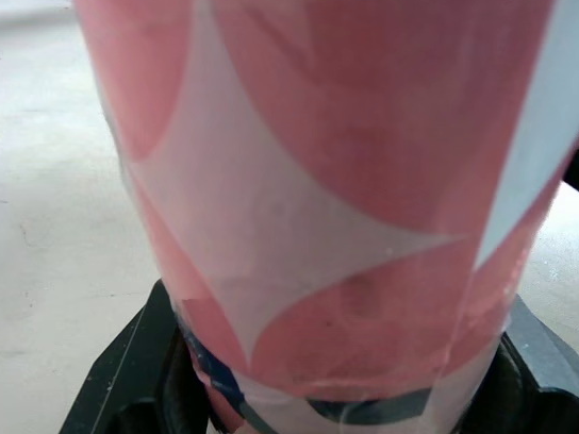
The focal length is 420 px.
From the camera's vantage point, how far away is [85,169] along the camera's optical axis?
18.7cm

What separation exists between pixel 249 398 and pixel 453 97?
47 millimetres

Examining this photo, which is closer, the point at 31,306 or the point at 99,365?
the point at 99,365

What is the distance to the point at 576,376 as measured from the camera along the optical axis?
2.34 inches

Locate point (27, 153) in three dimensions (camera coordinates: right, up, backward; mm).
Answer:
(-121, 29, -193)

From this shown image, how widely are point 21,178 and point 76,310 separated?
0.285 ft

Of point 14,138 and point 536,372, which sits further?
point 14,138

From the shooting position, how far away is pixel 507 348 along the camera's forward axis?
0.208 ft

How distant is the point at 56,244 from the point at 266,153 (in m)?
0.126

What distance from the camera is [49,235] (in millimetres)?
149

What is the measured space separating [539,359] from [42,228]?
15.8cm

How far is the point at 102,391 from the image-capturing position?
6.0 cm

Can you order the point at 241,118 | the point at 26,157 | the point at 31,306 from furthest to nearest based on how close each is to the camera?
1. the point at 26,157
2. the point at 31,306
3. the point at 241,118

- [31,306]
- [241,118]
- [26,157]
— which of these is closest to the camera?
[241,118]

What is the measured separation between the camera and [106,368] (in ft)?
0.207

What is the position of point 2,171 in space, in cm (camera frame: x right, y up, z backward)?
(-12.3, 1.9, -18.0)

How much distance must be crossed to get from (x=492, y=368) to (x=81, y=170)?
179mm

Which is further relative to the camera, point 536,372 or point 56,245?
point 56,245

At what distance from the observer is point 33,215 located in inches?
6.24

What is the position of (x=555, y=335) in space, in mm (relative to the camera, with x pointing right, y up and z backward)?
(42, -19, -65)

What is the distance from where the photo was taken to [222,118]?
47mm

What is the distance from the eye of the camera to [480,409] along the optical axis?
0.067 meters

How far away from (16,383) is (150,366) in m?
0.064
